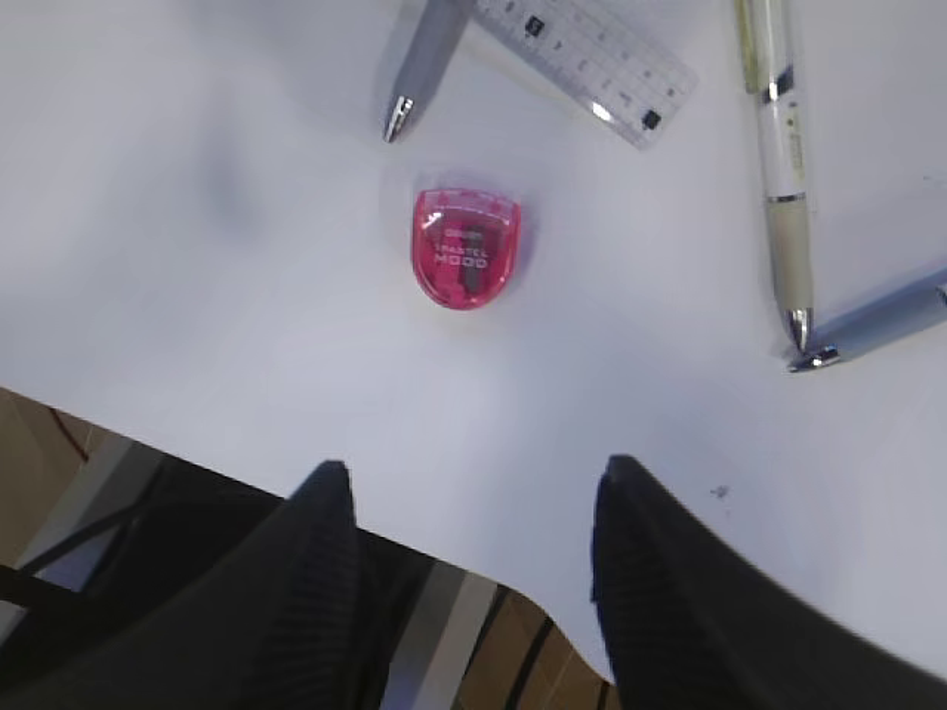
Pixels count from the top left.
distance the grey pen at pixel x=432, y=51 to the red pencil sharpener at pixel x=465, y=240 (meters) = 0.06
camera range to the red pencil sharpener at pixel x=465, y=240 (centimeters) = 25
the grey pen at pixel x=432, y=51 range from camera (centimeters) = 24
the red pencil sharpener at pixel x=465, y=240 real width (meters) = 0.04
